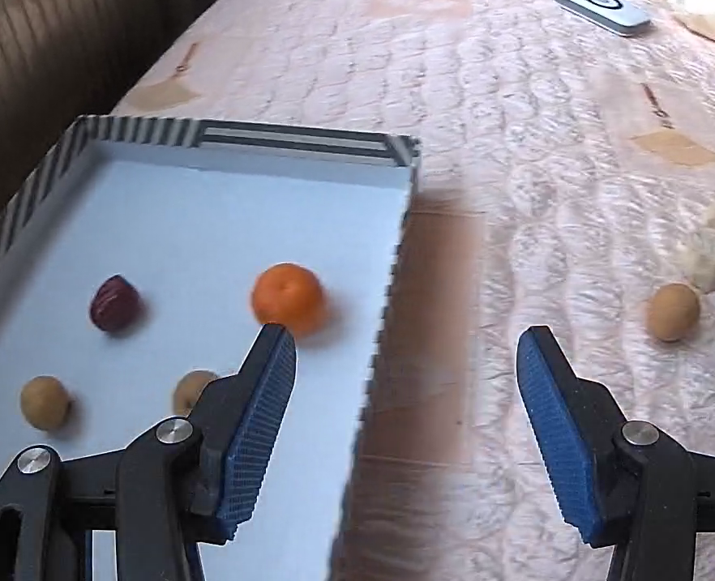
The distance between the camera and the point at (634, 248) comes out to 235 millimeters.
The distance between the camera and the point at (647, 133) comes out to 292 millimeters.
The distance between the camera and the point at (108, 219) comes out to 268 millimeters.
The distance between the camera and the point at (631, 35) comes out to 373 millimeters.
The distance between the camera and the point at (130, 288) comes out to 222 millimeters.
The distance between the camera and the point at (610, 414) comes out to 83 millimeters.
